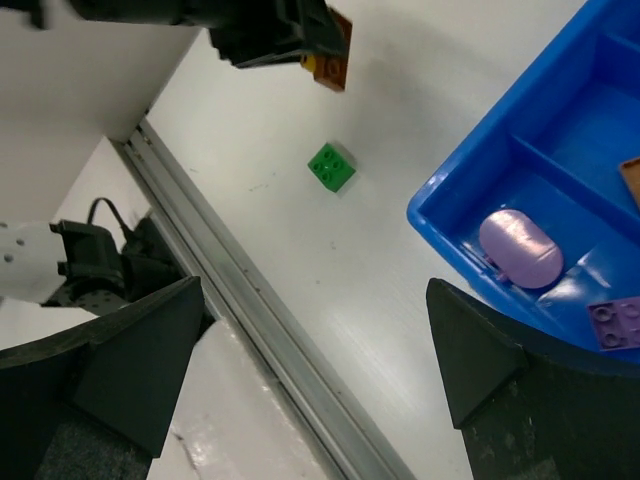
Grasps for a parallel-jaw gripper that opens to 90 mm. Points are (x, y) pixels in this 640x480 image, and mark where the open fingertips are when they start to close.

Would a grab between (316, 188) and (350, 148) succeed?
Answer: Yes

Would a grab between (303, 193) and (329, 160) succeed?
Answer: No

